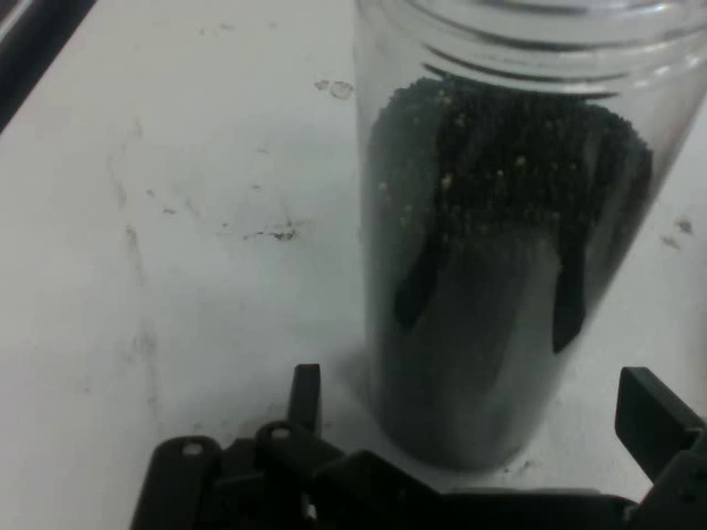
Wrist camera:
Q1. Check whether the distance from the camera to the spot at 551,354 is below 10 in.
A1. yes

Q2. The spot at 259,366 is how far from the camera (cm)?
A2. ~25.0 cm

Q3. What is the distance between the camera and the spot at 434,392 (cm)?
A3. ~18.4 cm

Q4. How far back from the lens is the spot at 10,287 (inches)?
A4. ~10.8 in

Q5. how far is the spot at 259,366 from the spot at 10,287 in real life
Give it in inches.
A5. ~4.4 in

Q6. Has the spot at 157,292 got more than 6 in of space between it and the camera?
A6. yes

